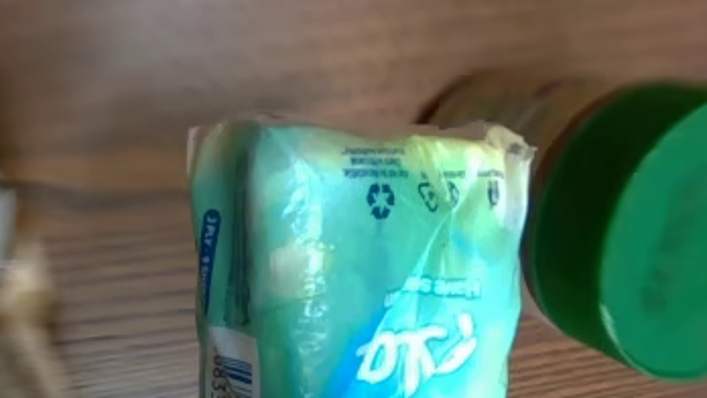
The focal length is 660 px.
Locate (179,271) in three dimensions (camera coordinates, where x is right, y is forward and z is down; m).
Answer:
(-0.051, 0.187, 0.021)

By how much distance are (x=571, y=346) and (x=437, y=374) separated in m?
0.182

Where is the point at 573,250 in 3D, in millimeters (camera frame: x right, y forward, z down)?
(46, 146, 11)

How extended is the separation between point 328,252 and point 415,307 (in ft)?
0.052

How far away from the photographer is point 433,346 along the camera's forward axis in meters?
0.092

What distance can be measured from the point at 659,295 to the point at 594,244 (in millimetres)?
21

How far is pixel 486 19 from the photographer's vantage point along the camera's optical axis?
8.31 inches

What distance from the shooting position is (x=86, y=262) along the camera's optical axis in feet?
0.576

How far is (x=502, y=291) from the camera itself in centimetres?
9.9

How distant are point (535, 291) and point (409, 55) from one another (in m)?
0.081

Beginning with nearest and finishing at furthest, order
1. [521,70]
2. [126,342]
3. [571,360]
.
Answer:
[126,342] → [521,70] → [571,360]

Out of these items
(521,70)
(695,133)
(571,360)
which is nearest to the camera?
(695,133)

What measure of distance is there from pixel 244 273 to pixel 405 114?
13.1 cm

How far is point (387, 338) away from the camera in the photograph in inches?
3.47

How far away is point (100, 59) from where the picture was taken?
0.548 feet

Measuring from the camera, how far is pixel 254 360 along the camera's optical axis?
0.271ft

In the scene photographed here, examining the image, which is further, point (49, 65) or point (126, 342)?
point (126, 342)

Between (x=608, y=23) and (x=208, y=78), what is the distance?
0.441ft

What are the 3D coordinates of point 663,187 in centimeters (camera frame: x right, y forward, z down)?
(6.2, 14.1, -0.2)

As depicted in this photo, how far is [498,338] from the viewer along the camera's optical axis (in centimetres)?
9.9

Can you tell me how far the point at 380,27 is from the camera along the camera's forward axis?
0.648 feet

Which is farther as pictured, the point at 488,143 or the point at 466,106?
the point at 466,106
